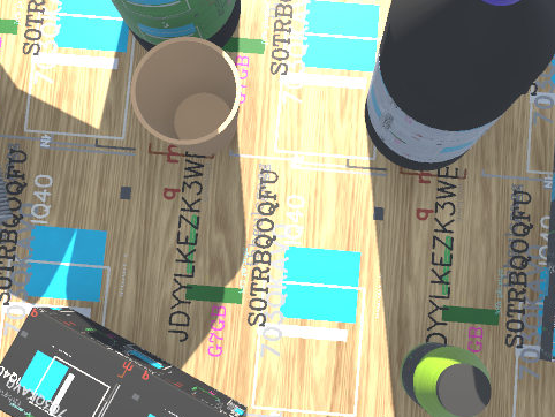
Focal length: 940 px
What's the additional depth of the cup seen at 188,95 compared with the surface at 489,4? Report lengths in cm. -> Roughly 29.4 centimetres
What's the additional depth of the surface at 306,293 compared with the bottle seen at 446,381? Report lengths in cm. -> Roughly 15.7 centimetres
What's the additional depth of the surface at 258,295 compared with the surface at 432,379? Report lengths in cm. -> Roughly 13.4 centimetres
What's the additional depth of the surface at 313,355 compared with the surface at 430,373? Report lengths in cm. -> Roughly 12.2 centimetres
